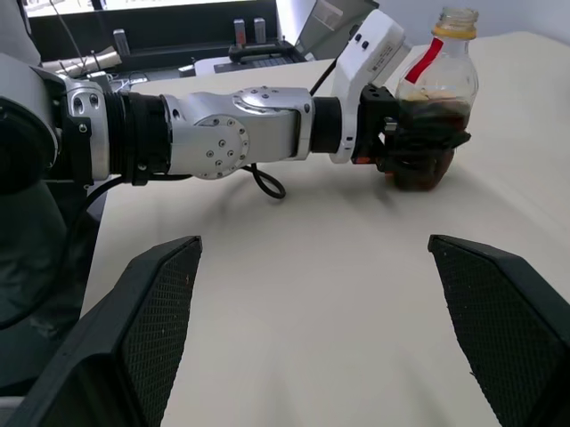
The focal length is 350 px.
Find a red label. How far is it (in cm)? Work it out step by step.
Position in the image: (419, 68)
Endpoints: (410, 81), (441, 40)
Span in pixels = sqrt((441 - 410)**2 + (81 - 40)**2) = 51 px
Real span ~ 3.9 cm
Distance = focal length * real span / span in pixels = 350 * 3.9 / 51 = 26.8 cm
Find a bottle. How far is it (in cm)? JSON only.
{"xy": [436, 92], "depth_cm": 28.1}
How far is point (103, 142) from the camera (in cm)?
23.5
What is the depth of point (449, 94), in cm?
28.0
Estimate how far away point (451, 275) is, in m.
0.093
